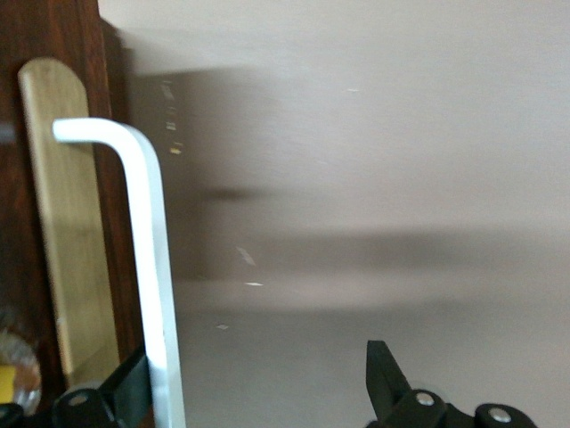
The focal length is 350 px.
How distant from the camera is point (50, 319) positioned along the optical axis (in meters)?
0.134

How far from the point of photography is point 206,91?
25.3cm

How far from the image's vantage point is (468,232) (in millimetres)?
252

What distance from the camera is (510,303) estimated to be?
0.258m

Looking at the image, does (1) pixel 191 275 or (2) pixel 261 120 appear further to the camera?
(1) pixel 191 275

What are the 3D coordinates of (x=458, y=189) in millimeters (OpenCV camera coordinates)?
(123, -21, 248)

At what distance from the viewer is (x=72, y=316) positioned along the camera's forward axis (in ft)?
0.451

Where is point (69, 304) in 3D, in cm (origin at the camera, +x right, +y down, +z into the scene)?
(-8.7, 3.4, 13.6)

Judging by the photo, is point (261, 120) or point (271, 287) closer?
point (261, 120)

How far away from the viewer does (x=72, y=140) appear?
0.425 feet

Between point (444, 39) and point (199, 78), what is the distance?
17.3 centimetres

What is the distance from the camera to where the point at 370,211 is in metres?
0.257

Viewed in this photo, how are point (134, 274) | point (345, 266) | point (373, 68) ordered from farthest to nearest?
point (345, 266), point (373, 68), point (134, 274)

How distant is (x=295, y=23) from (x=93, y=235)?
0.193 m

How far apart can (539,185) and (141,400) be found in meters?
0.275

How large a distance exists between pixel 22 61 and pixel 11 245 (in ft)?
0.218

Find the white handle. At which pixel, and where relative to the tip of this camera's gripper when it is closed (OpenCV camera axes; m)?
(153,267), offset (-0.038, -0.045, -0.041)

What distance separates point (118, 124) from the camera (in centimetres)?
12.2
